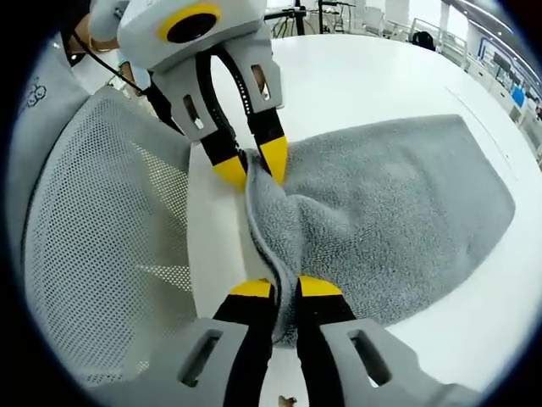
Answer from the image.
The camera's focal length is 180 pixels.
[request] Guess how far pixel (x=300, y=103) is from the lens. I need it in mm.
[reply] 222 millimetres.
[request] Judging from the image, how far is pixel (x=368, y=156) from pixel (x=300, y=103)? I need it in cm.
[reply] 12.8 centimetres.
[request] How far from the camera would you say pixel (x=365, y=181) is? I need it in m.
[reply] 0.141 metres.
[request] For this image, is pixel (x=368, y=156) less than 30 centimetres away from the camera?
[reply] Yes.
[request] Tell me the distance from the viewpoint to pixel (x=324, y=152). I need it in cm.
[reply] 16.2 centimetres.
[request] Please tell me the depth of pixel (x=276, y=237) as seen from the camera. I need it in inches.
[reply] 4.7 inches.
